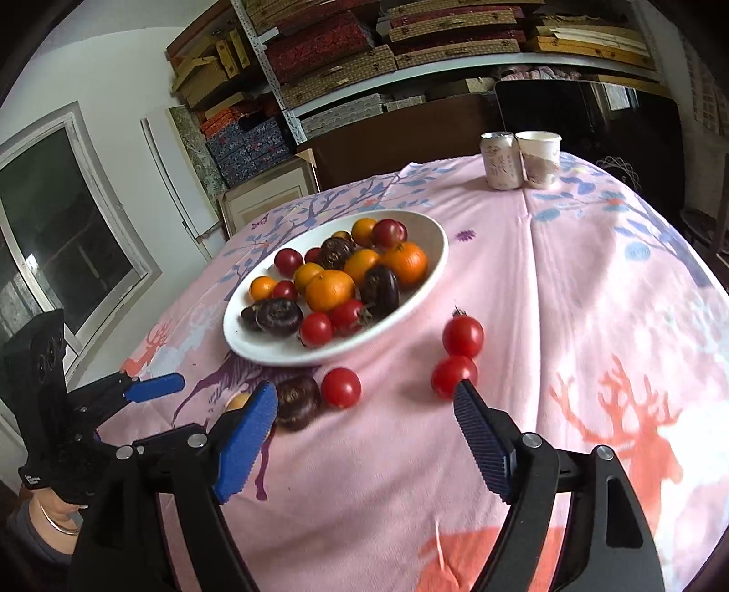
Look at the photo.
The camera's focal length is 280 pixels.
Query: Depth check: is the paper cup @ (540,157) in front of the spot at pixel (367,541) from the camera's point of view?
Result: Nope
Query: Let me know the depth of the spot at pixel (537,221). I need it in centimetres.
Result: 28.6 cm
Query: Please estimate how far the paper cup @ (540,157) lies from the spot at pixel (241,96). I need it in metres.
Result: 1.624 m
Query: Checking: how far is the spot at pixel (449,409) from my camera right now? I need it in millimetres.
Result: 169 mm
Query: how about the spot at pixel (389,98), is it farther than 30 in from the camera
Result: Yep
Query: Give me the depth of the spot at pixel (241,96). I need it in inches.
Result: 44.7 in
